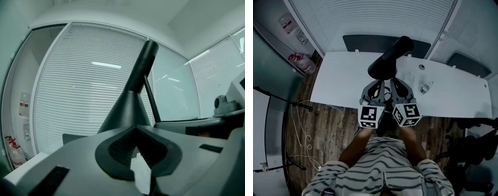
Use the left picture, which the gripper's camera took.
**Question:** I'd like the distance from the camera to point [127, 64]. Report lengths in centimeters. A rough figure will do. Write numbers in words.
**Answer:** Seventy-three centimetres.

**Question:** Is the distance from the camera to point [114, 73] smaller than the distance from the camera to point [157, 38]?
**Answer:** Yes.

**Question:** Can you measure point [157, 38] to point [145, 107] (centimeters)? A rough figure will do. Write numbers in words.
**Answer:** One hundred twenty-four centimetres.

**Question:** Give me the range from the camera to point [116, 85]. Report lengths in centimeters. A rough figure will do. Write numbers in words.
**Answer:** Sixty-seven centimetres.

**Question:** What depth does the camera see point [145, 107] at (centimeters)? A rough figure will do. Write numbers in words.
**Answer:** Seventy-one centimetres.

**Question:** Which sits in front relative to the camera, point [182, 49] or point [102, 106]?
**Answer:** Point [102, 106].

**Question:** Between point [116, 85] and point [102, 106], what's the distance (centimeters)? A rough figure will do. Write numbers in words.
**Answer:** Twenty-two centimetres.

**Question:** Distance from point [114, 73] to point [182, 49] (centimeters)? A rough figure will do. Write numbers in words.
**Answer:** One hundred eighty centimetres.

